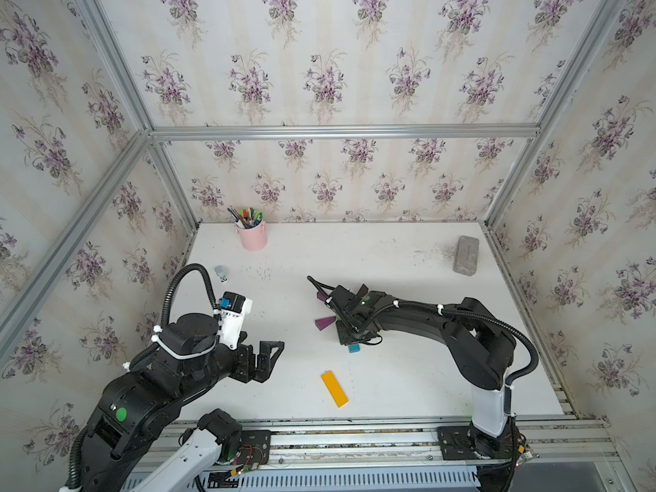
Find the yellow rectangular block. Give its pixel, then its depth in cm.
(338, 396), 82.0 cm
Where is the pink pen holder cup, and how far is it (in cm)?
(252, 242), 112.9 cm
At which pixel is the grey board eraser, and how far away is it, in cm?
(467, 251), 110.4 cm
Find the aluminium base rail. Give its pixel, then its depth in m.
(386, 457), 0.734 m
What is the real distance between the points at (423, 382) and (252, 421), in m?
0.462
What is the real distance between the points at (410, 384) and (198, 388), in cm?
57.6
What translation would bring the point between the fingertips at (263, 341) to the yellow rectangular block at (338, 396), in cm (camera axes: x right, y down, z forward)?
15.3, 19.9, 19.1
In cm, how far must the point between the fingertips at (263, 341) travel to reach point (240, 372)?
10.4
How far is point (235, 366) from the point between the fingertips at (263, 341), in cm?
10.5
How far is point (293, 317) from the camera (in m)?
0.965
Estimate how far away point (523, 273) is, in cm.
109.6
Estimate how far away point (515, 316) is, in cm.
98.4
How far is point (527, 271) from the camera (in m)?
1.070
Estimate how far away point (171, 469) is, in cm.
55.2
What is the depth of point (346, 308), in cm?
72.6
